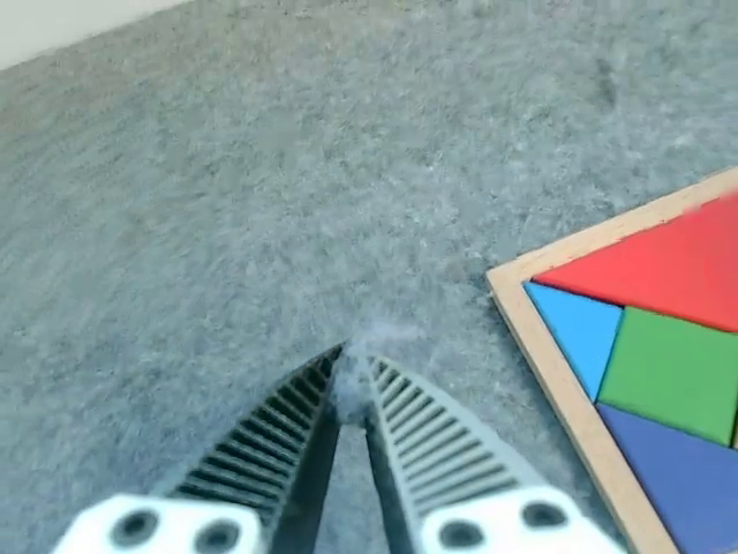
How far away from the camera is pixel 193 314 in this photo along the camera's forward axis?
23.1 centimetres

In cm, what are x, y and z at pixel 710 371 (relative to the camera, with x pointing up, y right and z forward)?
(-2.9, 10.4, 15.9)

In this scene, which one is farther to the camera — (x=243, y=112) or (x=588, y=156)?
(x=243, y=112)

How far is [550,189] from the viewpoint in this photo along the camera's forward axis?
0.22m

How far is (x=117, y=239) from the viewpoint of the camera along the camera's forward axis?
0.27 metres

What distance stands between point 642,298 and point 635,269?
0.45 inches

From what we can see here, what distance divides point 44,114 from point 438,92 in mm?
265

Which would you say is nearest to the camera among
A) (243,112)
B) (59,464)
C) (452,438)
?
(452,438)

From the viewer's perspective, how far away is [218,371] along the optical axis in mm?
213

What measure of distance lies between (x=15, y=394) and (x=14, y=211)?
0.12 m

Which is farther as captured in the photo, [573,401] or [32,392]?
[32,392]

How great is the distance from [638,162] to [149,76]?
0.29 meters

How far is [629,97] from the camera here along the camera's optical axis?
0.23 meters

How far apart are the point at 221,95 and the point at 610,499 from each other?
283 mm

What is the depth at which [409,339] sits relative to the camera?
19.9cm

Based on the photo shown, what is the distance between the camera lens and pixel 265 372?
20.8 centimetres

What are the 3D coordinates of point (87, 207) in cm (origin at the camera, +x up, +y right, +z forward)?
(3.8, -15.4, 28.7)

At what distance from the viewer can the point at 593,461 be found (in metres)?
0.16

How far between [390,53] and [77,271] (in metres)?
0.20

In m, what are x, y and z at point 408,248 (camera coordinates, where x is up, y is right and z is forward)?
(0.012, 0.017, 0.221)

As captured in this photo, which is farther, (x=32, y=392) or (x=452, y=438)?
(x=32, y=392)

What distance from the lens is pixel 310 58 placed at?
30.9 cm

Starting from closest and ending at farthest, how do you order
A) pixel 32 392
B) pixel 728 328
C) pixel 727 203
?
pixel 728 328 → pixel 727 203 → pixel 32 392
